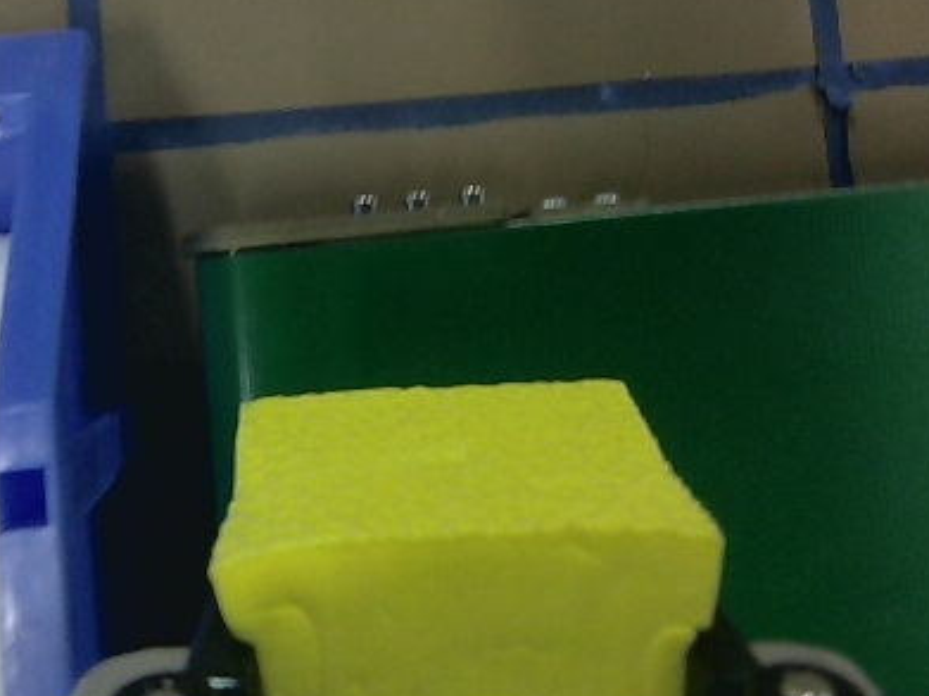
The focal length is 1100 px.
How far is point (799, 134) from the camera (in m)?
0.36
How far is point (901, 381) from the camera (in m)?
0.28
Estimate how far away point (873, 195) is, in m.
0.28
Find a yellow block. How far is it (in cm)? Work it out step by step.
Location: (466, 564)
Opposite edges: (210, 572), (721, 572)
Apparent size = 721 - 210 = 511 px
Actual size: about 5.8 cm
Depth = focal length * actual size / apparent size = 1100 * 5.8 / 511 = 12.5 cm
